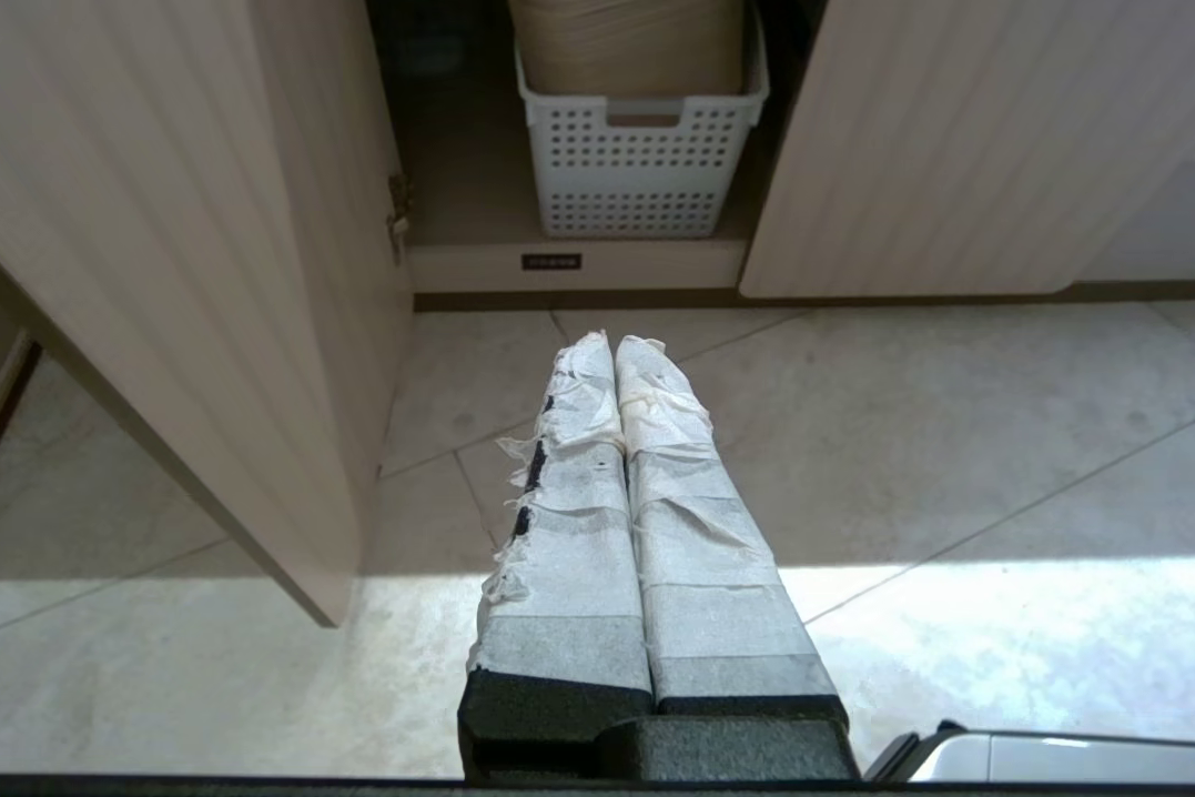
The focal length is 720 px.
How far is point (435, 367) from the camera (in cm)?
89.6
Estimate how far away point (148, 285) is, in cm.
33.1
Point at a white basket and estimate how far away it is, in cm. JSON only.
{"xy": [633, 179], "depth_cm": 82.4}
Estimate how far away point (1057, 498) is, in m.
0.789
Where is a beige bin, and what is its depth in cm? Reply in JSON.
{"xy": [608, 46], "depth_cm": 70.7}
